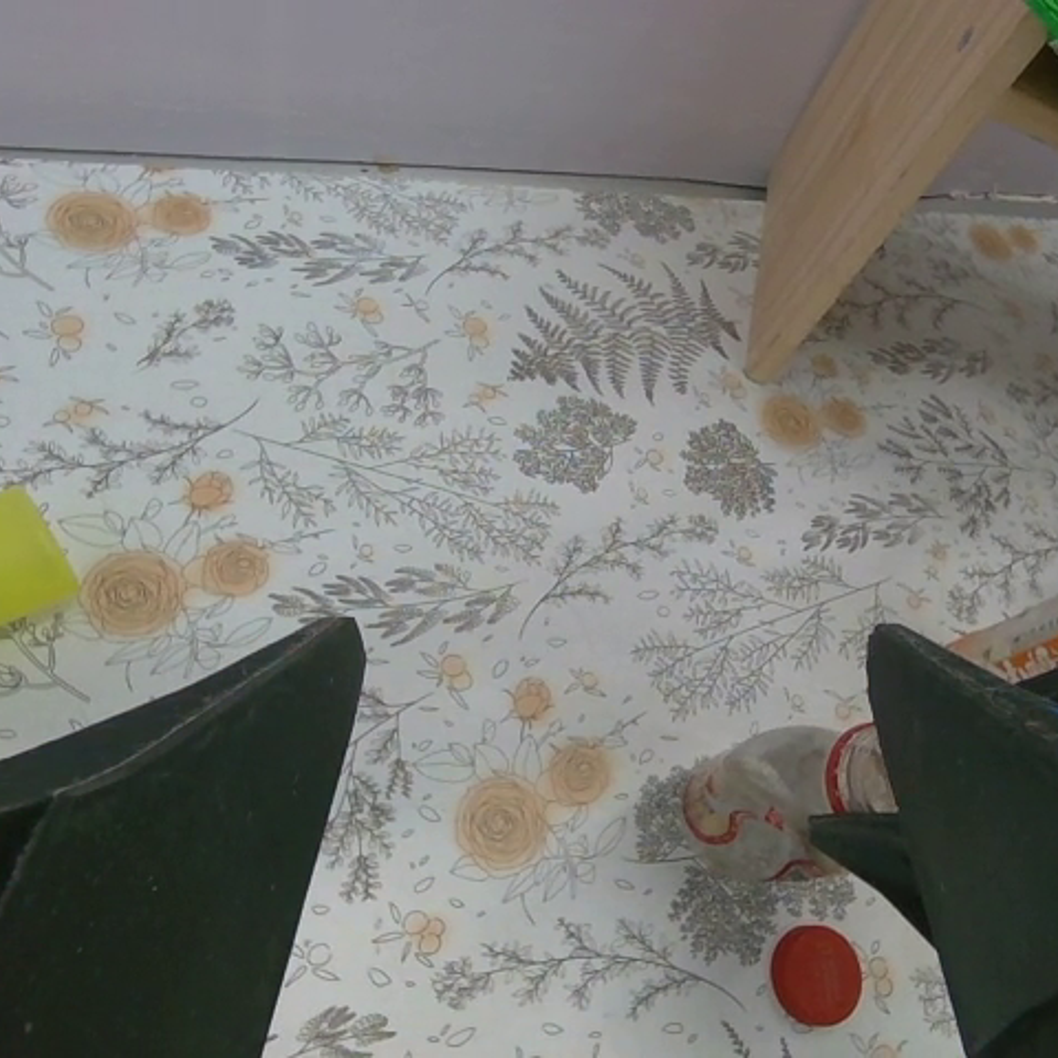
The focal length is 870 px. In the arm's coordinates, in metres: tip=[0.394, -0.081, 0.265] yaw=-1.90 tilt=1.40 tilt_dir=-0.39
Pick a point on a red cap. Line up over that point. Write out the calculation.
Red cap: at (816, 968)
Spot straight below the gripper: (415, 859)
Offset right in the image ~ 0.175 m
Offset up in the image ~ -0.036 m
Image right, in the arm's axes = (cos(yaw), sin(yaw)) = (cos(-1.90), sin(-1.90)) = (-0.323, -0.946)
Image up, in the arm's axes = (-sin(yaw), cos(yaw)) = (0.946, -0.323)
Move = offset right * image right + offset up * image up = 0.175 * (-0.323, -0.946) + (-0.036) * (0.946, -0.323) = (-0.091, -0.154) m
Target = tip + move = (0.394, -0.081) + (-0.091, -0.154) = (0.303, -0.235) m
Distance to move = sqrt((-0.091)**2 + (-0.154)**2) = 0.179 m
Lined up to begin with (within 0.02 m)? 0.179 >= 0.02, so no
